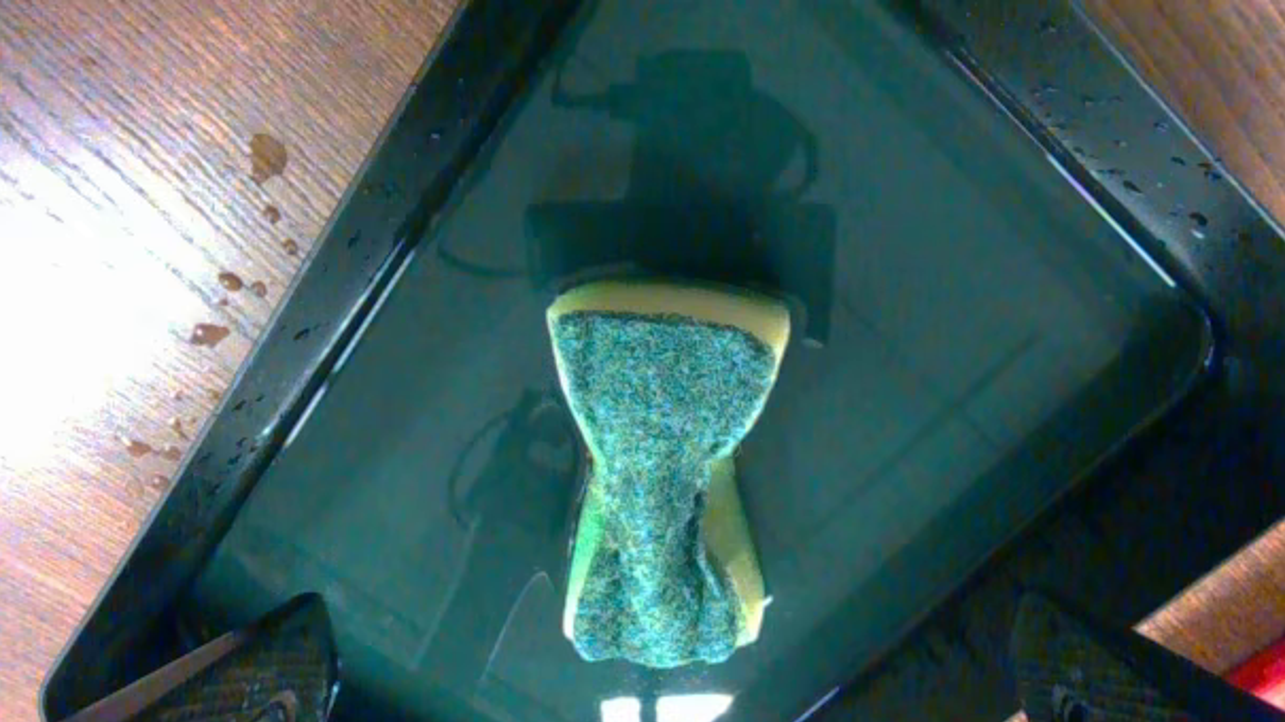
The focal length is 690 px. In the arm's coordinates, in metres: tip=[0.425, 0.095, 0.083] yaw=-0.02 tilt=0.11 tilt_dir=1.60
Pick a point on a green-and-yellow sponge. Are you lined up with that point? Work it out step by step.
Green-and-yellow sponge: pixel (667, 478)
Where the gripper would land: (679, 439)
Offset right in the image ≈ -0.003 m
Offset up in the image ≈ -0.010 m
Image right, in the arm's axes = (cos(yaw), sin(yaw)) = (cos(-0.02), sin(-0.02)) = (1.000, -0.020)
Image up, in the arm's axes = (-sin(yaw), cos(yaw)) = (0.020, 1.000)
Move = offset right × image right + offset up × image up = -0.003 × (1.000, -0.020) + (-0.010) × (0.020, 1.000) = (-0.003, -0.010) m
Goal = tip + move = (0.425, 0.095) + (-0.003, -0.010) = (0.422, 0.085) m
Length of the move = √((-0.003)² + (-0.010)²) = 0.010 m
Lined up (within 0.02 m)? 0.010 < 0.02, so yes
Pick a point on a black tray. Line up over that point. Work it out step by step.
Black tray: pixel (1020, 277)
Where the gripper would land: (679, 439)
Offset right in the image ≈ 0.083 m
Offset up in the image ≈ 0.033 m
Image right, in the arm's axes = (cos(yaw), sin(yaw)) = (cos(-0.02), sin(-0.02)) = (1.000, -0.020)
Image up, in the arm's axes = (-sin(yaw), cos(yaw)) = (0.020, 1.000)
Move = offset right × image right + offset up × image up = 0.083 × (1.000, -0.020) + 0.033 × (0.020, 1.000) = (0.084, 0.031) m
Goal = tip + move = (0.425, 0.095) + (0.084, 0.031) = (0.509, 0.126) m
Length of the move = √(0.084² + 0.031²) = 0.090 m
Already lined up (within 0.02 m)? 0.090 ≥ 0.02, so no
